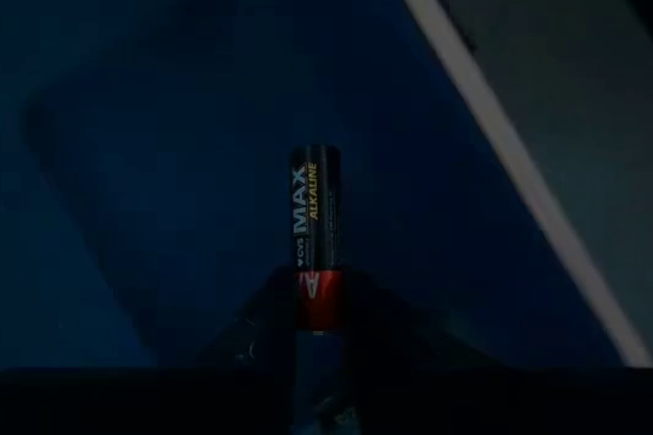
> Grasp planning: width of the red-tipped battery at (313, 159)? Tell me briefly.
The red-tipped battery at (313, 159) is approximately 1.1 centimetres in width.
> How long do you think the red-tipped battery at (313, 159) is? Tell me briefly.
Along its longest axis, the red-tipped battery at (313, 159) measures 4.6 centimetres.
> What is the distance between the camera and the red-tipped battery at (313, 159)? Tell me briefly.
The estimated depth of the red-tipped battery at (313, 159) from the camera is 10.1 centimetres.
